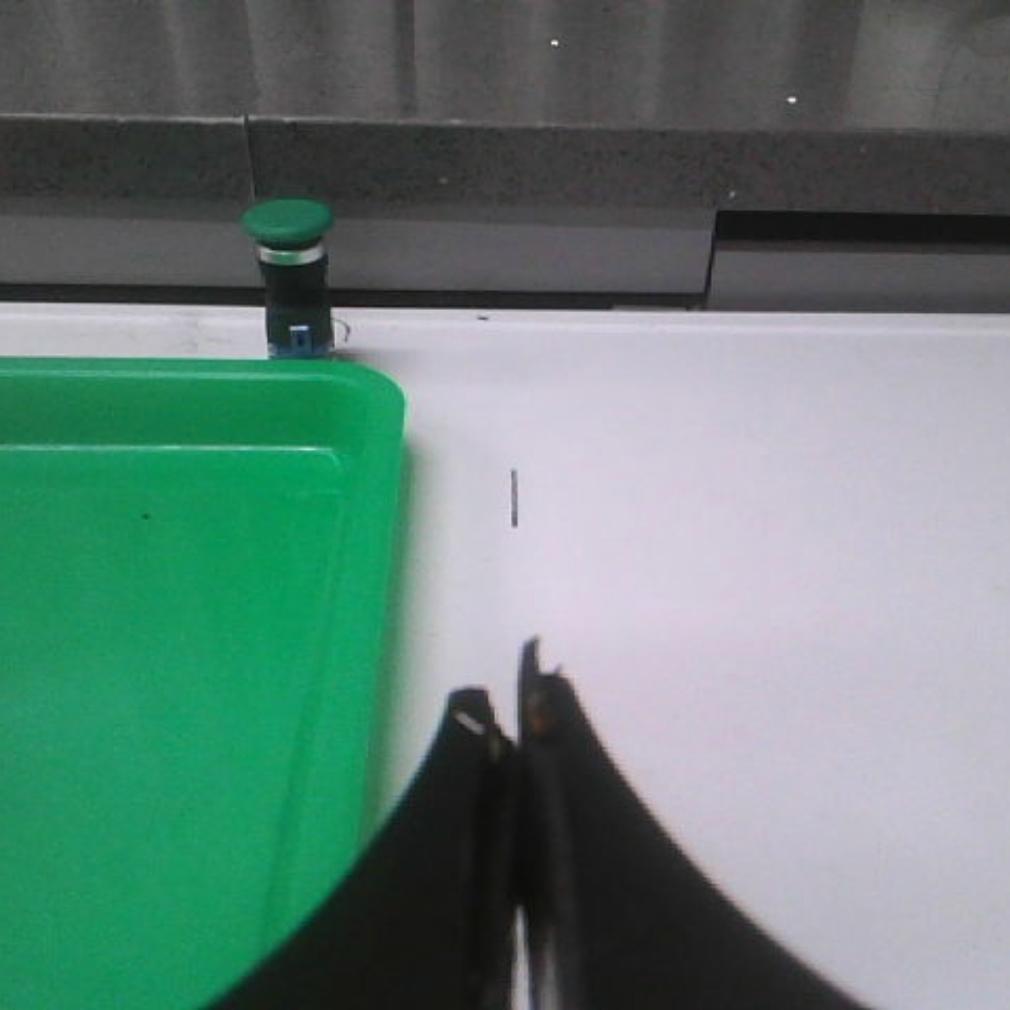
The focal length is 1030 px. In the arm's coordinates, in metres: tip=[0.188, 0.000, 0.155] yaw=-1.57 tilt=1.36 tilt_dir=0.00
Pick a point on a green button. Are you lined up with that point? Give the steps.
Green button: at (278, 221)
Going straight down, the gripper lands: below the image
Offset right in the image: about -0.094 m
Offset up in the image: about 0.342 m
Image right, in the arm's axes = (cos(yaw), sin(yaw)) = (cos(-1.57), sin(-1.57)) = (0.001, -1.000)
Image up, in the arm's axes = (-sin(yaw), cos(yaw)) = (1.000, 0.001)
Move = offset right * image right + offset up * image up = -0.094 * (0.001, -1.000) + 0.342 * (1.000, 0.001) = (0.342, 0.094) m
New position = tip + move = (0.188, 0.000) + (0.342, 0.094) = (0.530, 0.094) m
Length of the move = sqrt(0.342^2 + 0.094^2) = 0.355 m
Lined up (within 0.02 m)? 0.355 >= 0.02, so no
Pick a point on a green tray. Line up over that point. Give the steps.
Green tray: at (110, 569)
Going straight down, the gripper lands: below the image
Offset right in the image: about -0.139 m
Offset up in the image: about 0.205 m
Image right, in the arm's axes = (cos(yaw), sin(yaw)) = (cos(-1.57), sin(-1.57)) = (0.001, -1.000)
Image up, in the arm's axes = (-sin(yaw), cos(yaw)) = (1.000, 0.001)
Move = offset right * image right + offset up * image up = -0.139 * (0.001, -1.000) + 0.205 * (1.000, 0.001) = (0.205, 0.139) m
New position = tip + move = (0.188, 0.000) + (0.205, 0.139) = (0.393, 0.139) m
Length of the move = sqrt(0.205^2 + 0.139^2) = 0.248 m
Lined up already (within 0.02 m)? 0.248 >= 0.02, so no
